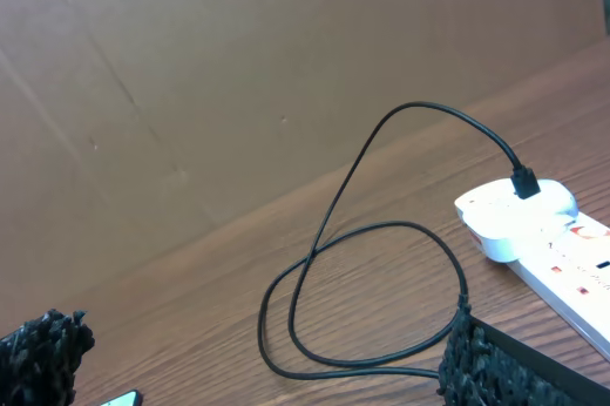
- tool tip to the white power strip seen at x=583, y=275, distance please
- 251mm
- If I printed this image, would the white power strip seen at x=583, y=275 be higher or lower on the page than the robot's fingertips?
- higher
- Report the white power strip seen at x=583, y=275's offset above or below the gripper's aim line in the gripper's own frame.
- down 77mm
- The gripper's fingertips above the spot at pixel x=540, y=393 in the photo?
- yes
